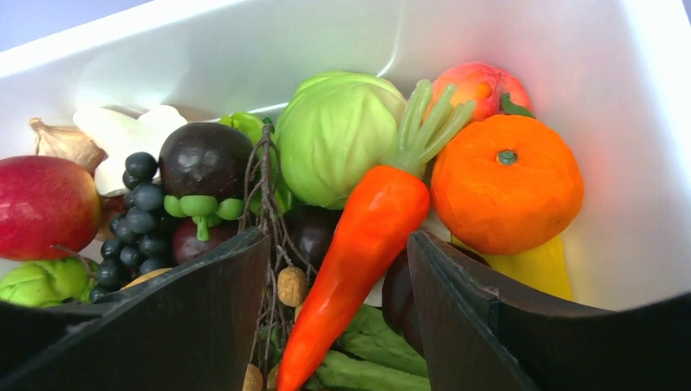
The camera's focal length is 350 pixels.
### Given 7 cm, is point (90, 366) nearer the camera than that?
[1] Yes [2] No
[1] Yes

### I need the actual distance from the orange-red carrot at (358, 244) to point (296, 39), not the on-screen one.
[1] 13.1 cm [2] 6.5 cm [3] 9.2 cm [4] 18.8 cm
[1] 13.1 cm

### Tell me the distance between the camera and the orange-red carrot at (358, 244).
[1] 19.2 cm [2] 9.6 cm
[1] 19.2 cm

### Could you work out the distance between point (303, 196) and point (416, 357)?
[1] 22.3 cm [2] 6.2 cm [3] 42.1 cm [4] 11.8 cm
[4] 11.8 cm

### Give the depth of point (416, 357) relative to the camera.
[1] 20.5 cm [2] 41.0 cm
[1] 20.5 cm

### Distance of point (296, 39) from the lens?
[1] 21.7 cm [2] 9.9 cm
[1] 21.7 cm

### Roughly how much farther back than point (587, 111) is point (354, 184)?
[1] 2.9 cm [2] 4.9 cm
[2] 4.9 cm

### I'd like the distance from the camera to point (356, 327).
[1] 77.9 cm [2] 147.0 cm [3] 21.9 cm [4] 41.3 cm
[3] 21.9 cm

